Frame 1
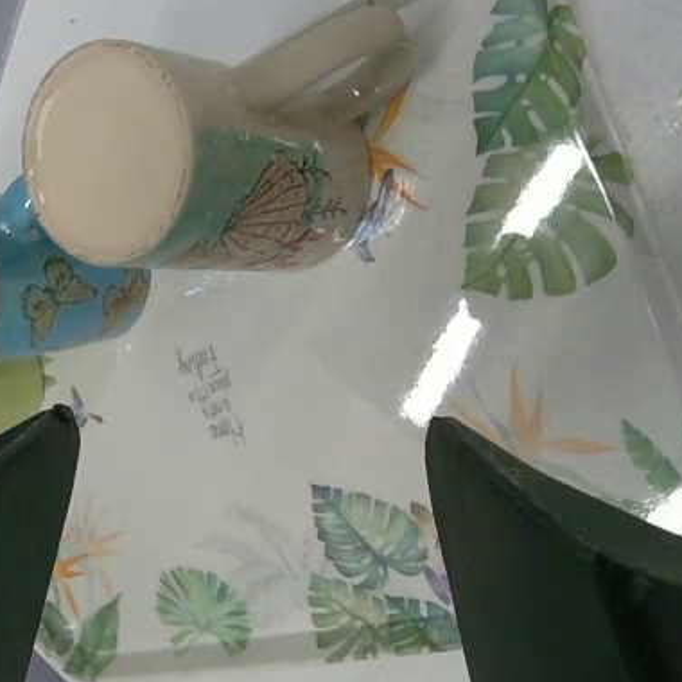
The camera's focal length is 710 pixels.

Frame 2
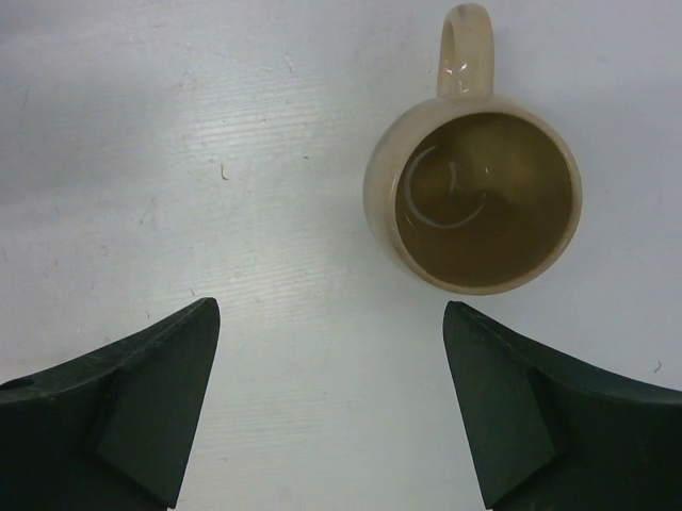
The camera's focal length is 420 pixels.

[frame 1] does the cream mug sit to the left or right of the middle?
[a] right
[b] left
[b]
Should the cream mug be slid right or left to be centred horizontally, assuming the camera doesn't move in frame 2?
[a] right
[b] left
[b]
